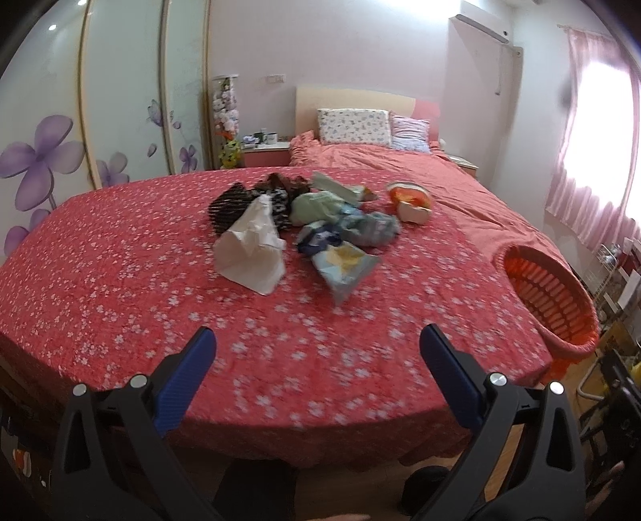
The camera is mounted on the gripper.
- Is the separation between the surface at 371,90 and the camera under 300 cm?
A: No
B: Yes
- B
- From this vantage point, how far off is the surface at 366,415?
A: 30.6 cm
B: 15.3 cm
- B
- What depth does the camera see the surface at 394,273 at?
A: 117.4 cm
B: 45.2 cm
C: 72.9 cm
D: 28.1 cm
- D
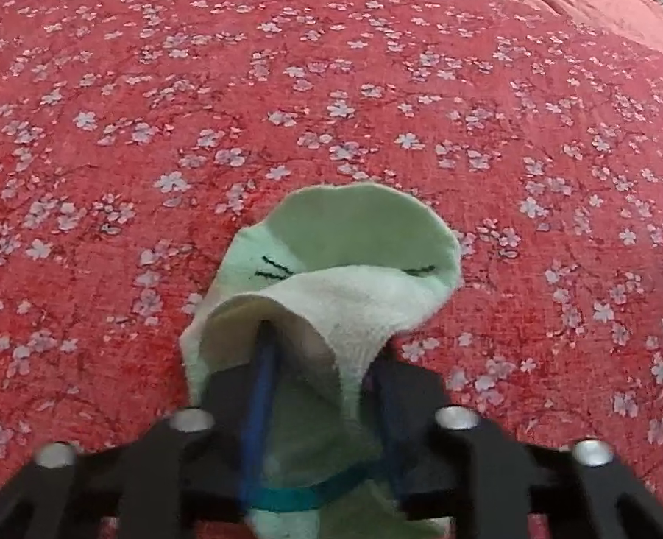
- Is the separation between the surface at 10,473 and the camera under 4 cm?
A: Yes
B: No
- B
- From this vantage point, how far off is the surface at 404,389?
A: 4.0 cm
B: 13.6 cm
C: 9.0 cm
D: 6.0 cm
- C
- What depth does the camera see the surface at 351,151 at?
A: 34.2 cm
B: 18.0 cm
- B
